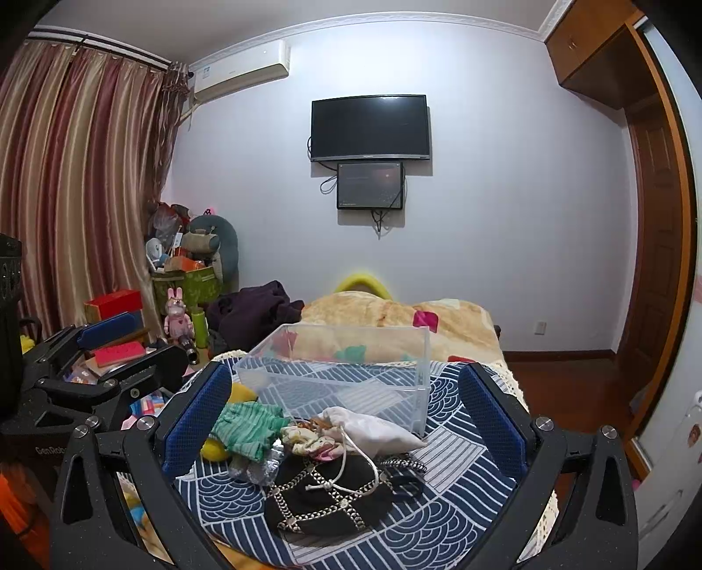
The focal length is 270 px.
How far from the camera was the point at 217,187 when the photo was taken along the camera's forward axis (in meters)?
1.82

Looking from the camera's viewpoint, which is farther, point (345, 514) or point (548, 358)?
point (548, 358)

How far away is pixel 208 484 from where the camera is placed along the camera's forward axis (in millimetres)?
219

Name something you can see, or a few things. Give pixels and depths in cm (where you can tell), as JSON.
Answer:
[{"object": "black chain-trimmed hat", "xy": [334, 500]}, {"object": "white drawstring pouch", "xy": [373, 432], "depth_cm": 22.7}, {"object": "clear rectangular plastic bin", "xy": [347, 373]}, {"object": "navy wave-patterned cloth", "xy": [443, 522]}]

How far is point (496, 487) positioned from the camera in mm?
183

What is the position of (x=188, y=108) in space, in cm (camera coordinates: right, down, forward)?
(-137.3, -163.3, 170.0)

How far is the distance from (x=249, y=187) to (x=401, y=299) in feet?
4.33

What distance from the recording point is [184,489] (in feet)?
0.66

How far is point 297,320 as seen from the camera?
3.031 ft

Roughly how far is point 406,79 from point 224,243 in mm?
1692

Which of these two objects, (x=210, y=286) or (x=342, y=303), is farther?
(x=210, y=286)

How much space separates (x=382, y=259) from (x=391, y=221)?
0.802 feet

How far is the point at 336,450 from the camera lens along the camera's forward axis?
0.697 feet

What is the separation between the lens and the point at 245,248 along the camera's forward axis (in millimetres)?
1887

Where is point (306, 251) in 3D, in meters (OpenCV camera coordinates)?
(-0.248, -0.267, 1.792)

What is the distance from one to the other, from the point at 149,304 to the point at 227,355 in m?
1.46

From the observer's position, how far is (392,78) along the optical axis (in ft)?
4.47
